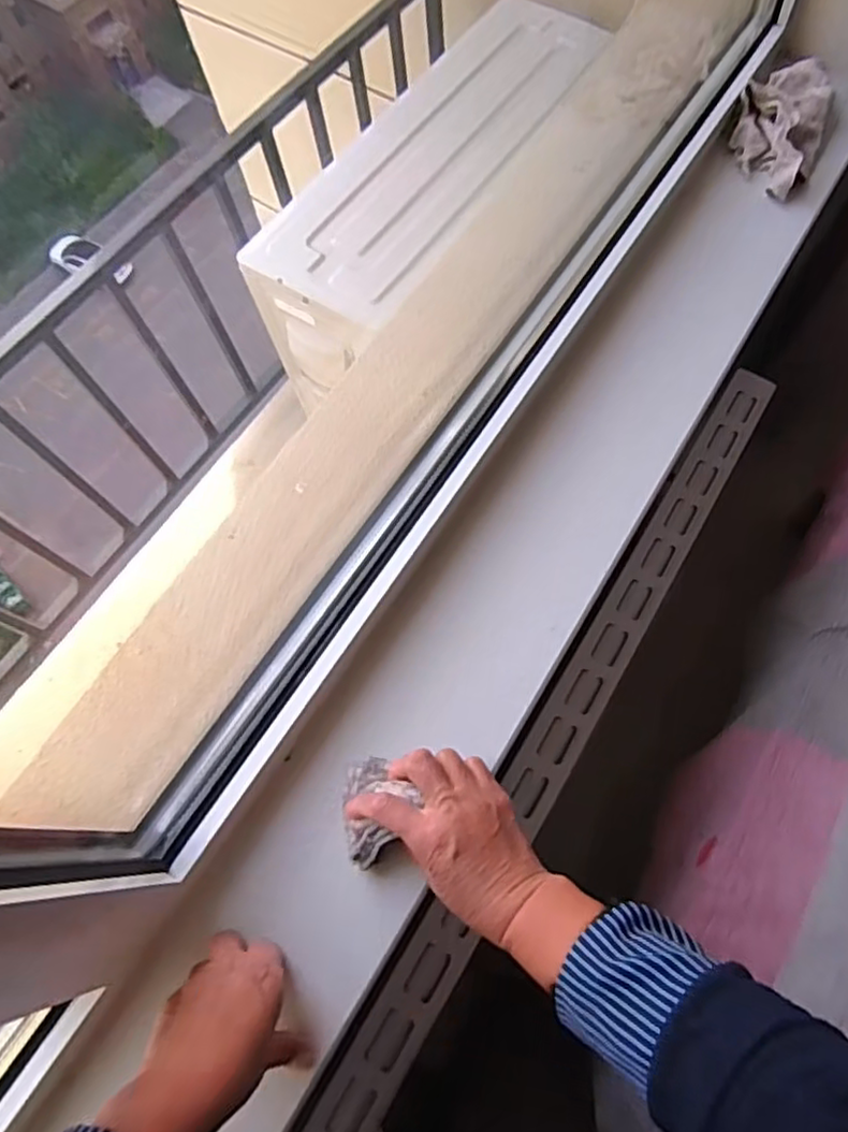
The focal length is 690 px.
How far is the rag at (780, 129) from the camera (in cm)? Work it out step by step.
Edges: (814, 57), (774, 200)
True span ≈ 17.2 cm
Span in pixels = √((814 − 774)² + (200 − 57)²) = 148 px
Depth = focal length × true span / span in pixels = 690 × 17.2 / 148 = 80.2 cm
